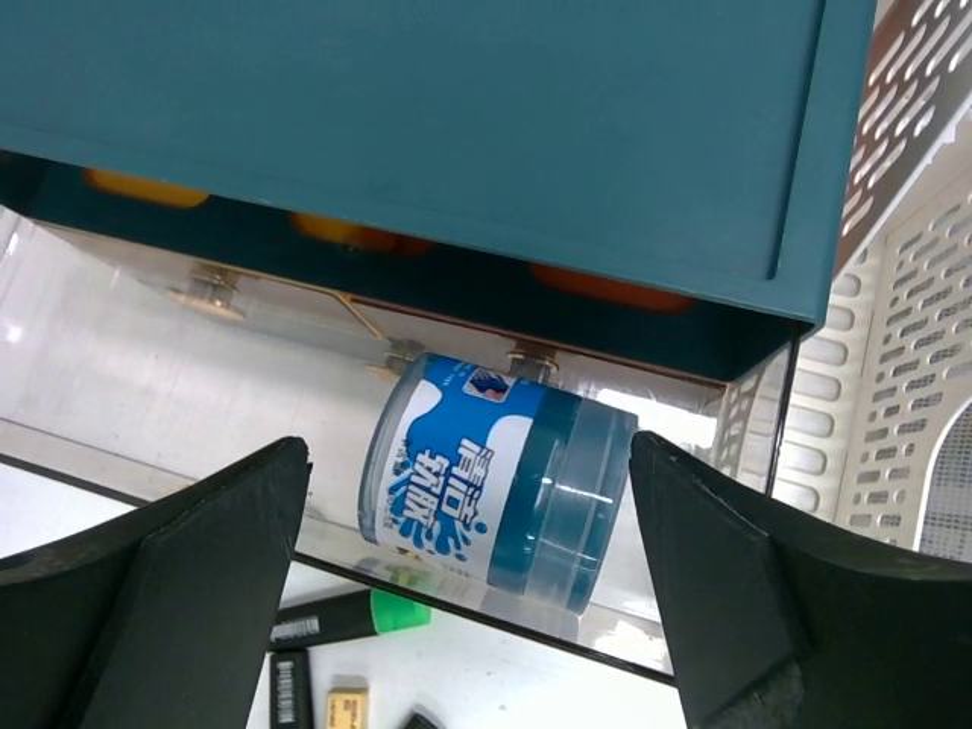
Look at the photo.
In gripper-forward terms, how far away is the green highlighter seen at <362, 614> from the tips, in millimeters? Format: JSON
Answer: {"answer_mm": 36}
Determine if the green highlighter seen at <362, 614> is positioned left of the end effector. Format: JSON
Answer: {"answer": true}
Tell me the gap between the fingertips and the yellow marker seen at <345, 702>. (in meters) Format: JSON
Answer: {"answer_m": 0.277}
